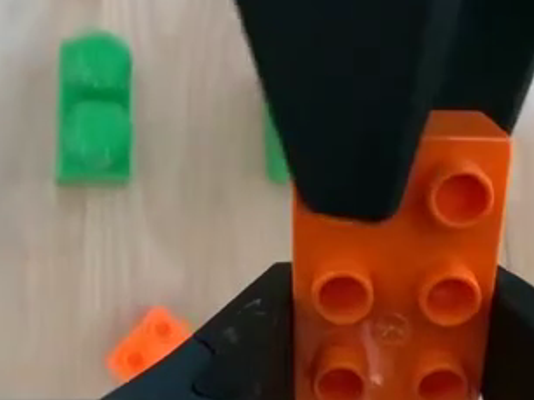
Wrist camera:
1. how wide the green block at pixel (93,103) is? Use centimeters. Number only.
2.9
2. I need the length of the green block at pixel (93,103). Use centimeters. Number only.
6.3
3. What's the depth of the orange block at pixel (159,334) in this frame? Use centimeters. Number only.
23.8
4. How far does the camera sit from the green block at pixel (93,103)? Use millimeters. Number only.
233
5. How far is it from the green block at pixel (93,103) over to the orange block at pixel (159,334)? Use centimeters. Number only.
10.0
